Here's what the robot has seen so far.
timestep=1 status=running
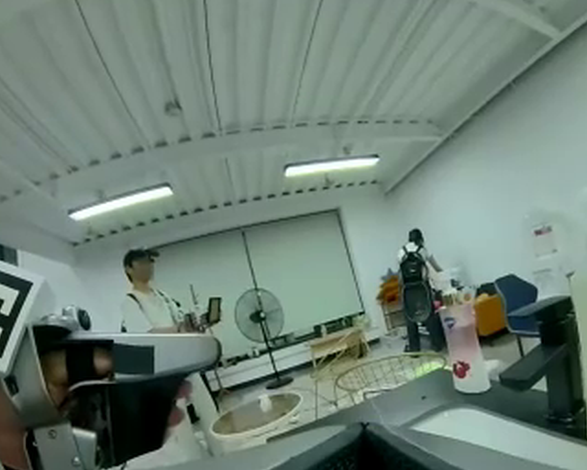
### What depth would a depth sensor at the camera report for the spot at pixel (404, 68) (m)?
Approximately 2.45 metres.

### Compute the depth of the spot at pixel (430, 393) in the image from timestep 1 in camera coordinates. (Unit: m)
Approximately 0.48 metres.

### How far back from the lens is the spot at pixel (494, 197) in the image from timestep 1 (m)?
Approximately 2.84 metres.

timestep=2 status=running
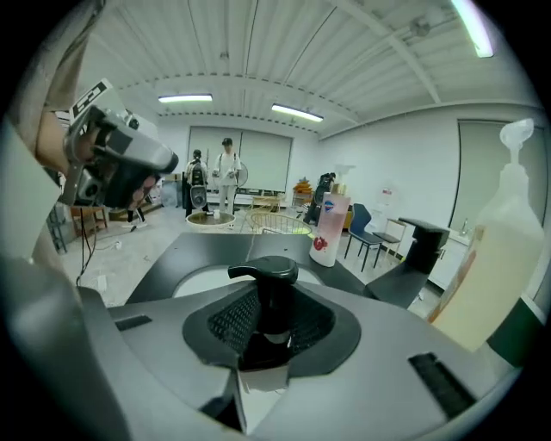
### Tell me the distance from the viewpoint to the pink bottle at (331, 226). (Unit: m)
Approximately 0.31 metres.

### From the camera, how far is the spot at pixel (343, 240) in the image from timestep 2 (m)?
Approximately 2.41 metres.

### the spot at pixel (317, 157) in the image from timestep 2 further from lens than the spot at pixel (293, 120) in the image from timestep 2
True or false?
True.

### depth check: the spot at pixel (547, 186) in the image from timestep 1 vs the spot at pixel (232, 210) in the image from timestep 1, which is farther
The spot at pixel (232, 210) in the image from timestep 1.

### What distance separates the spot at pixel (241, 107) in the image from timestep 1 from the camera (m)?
Approximately 2.68 metres.

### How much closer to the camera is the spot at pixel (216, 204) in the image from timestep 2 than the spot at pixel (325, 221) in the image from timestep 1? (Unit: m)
1.15 metres.

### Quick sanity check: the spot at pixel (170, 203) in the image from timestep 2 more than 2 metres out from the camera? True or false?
True.

